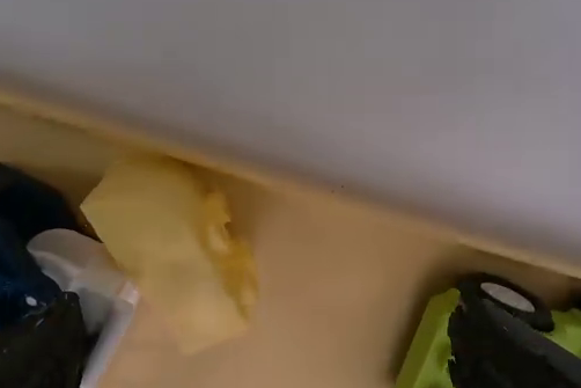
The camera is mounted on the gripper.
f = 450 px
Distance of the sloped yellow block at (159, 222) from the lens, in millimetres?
113 mm.
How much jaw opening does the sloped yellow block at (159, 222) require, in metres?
0.031 m.
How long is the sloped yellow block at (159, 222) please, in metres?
0.058 m.
